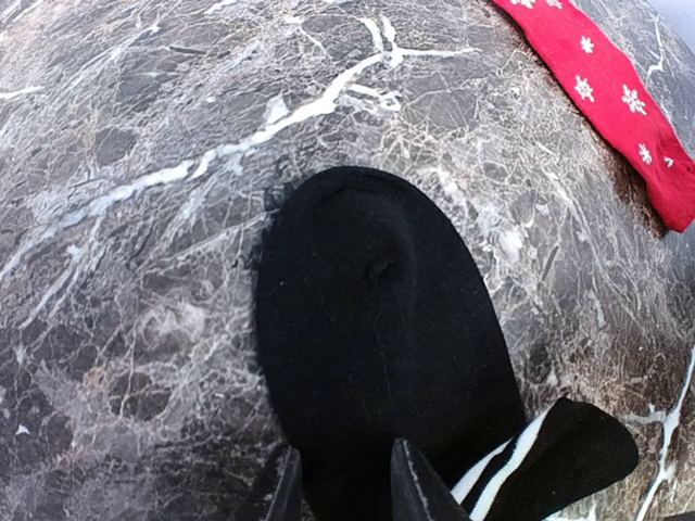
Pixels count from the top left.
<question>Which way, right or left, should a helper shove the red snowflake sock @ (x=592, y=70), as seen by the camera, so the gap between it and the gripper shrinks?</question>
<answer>left</answer>
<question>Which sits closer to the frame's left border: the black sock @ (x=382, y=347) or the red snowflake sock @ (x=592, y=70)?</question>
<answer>the black sock</answer>
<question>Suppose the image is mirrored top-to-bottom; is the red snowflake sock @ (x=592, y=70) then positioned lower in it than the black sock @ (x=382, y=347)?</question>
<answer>yes</answer>
